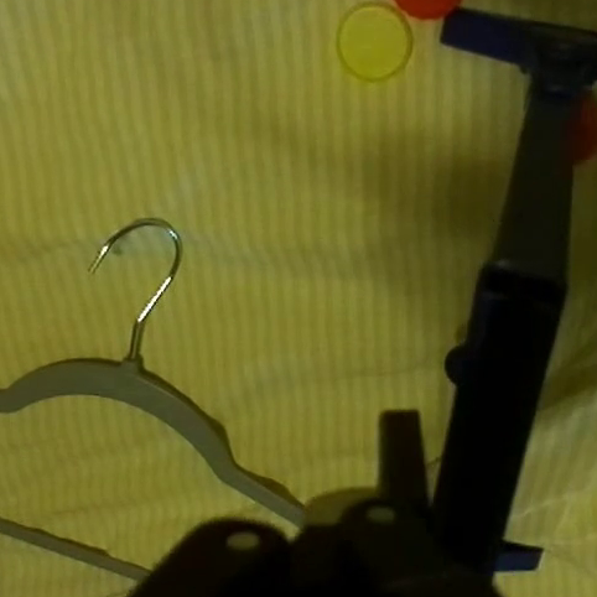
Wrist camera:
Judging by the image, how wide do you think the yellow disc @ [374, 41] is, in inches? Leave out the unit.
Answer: 1.3
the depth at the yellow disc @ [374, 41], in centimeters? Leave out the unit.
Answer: 38.0
